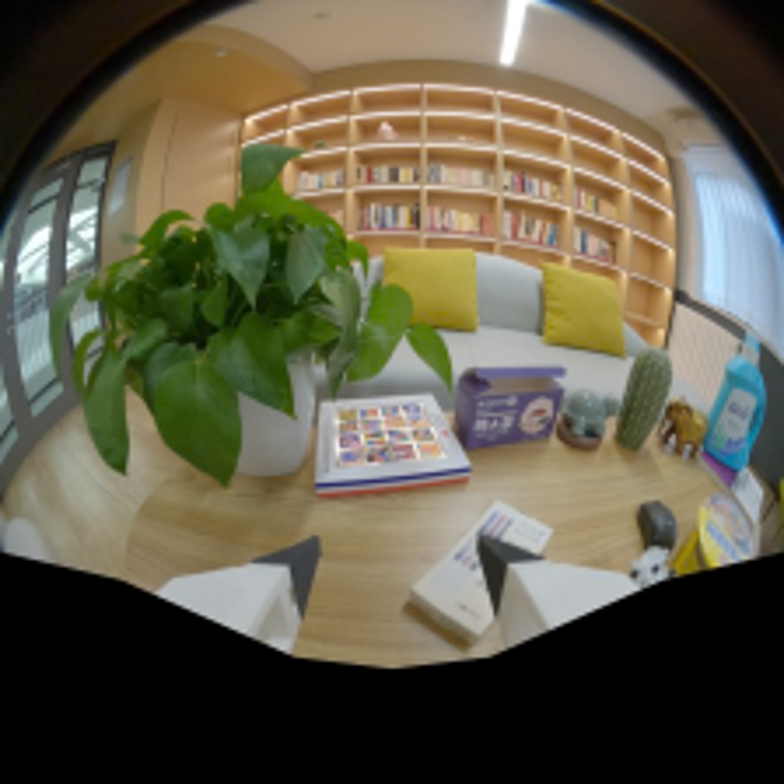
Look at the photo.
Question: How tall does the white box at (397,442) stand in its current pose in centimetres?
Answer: 3.2 cm

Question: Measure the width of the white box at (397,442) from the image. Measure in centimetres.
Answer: 18.8 cm

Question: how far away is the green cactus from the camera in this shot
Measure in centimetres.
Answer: 35.4 cm

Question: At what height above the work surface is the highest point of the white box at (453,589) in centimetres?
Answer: 2.8 cm

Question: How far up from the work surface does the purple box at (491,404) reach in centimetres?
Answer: 11.3 cm

